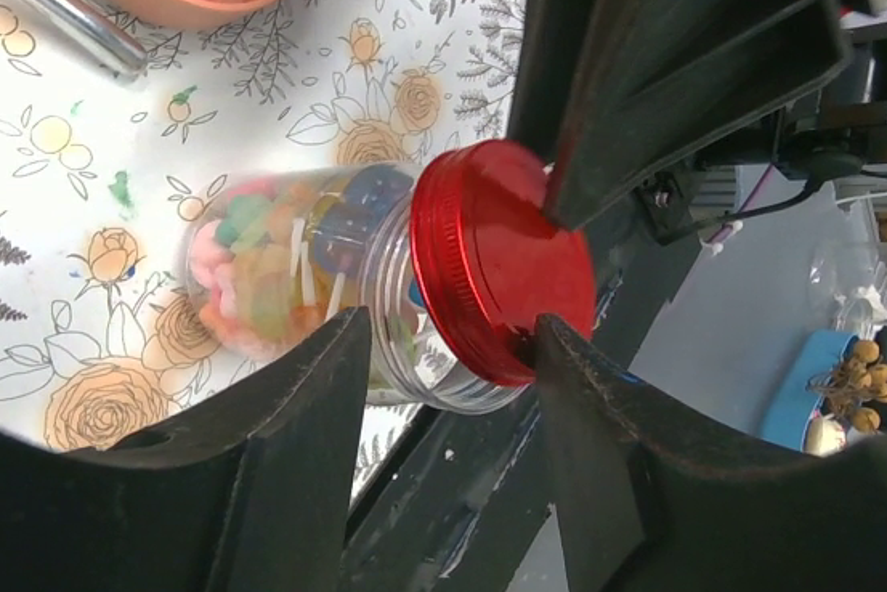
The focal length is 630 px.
fingertips to the pink tray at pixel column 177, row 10 along approach axis:
4.0 inches
fingertips to the red screw lid along approach axis:
0.3 inches
the red screw lid lateral displacement relative to the gripper:
Right by 0.4 inches
hand lateral shift for the pink tray:
Left by 3.4 inches
